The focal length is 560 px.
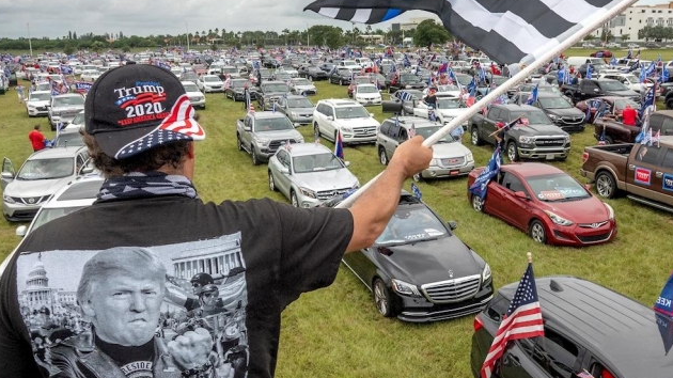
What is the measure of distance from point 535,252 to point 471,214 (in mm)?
2819

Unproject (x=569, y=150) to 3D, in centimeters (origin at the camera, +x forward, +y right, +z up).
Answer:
(1975, 841, 141)

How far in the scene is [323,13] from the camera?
3.28 m

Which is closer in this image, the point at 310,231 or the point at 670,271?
the point at 310,231

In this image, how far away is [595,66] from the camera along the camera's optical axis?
40.2 m

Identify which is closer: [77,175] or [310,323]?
[310,323]

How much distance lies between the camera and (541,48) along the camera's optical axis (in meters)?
2.87

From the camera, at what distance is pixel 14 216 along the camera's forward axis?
1439cm

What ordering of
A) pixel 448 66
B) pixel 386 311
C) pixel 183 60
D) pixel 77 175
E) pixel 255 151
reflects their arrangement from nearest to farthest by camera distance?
pixel 386 311 < pixel 77 175 < pixel 255 151 < pixel 448 66 < pixel 183 60

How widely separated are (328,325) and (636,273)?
600cm

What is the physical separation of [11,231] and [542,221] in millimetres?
12664

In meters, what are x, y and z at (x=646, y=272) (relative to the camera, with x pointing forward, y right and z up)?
(10.30, 5.92, -1.60)

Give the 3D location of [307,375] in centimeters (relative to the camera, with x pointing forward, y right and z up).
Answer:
(758, -40, -254)

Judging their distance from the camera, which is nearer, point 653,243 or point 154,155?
point 154,155

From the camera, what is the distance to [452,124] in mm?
2718

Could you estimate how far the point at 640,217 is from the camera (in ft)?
43.8

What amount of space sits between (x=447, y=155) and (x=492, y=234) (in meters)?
4.93

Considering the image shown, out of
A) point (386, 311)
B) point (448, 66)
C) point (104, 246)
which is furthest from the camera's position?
point (448, 66)

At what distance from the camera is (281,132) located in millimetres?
20202

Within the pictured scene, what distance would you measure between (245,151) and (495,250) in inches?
525

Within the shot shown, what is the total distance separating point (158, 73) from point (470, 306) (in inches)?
302

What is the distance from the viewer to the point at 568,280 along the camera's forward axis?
6596 mm

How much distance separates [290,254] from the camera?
1.91m
